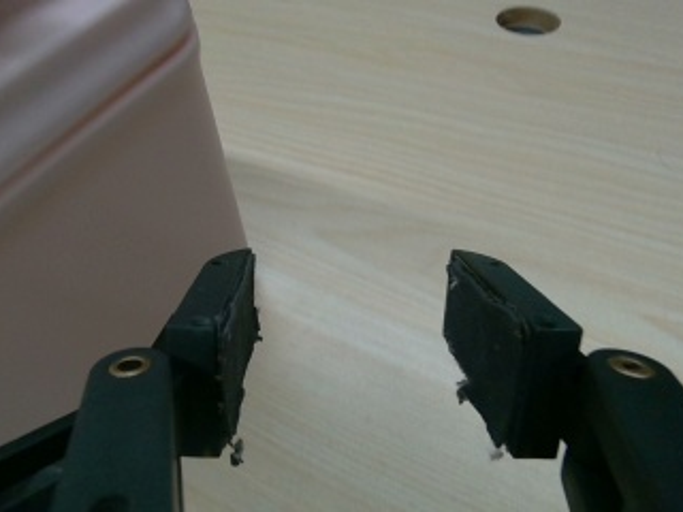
ok so the spot at [543, 340] and the spot at [592, 120], which one is further away from the camera in this shot spot at [592, 120]
At what distance from the camera does the spot at [150, 233] appear (millimeters)? 143
I'm checking: the spot at [171, 193] further than 200 mm from the camera? Nope.
closest to cam between the spot at [536, 222] and the spot at [30, 161]? spot at [30, 161]
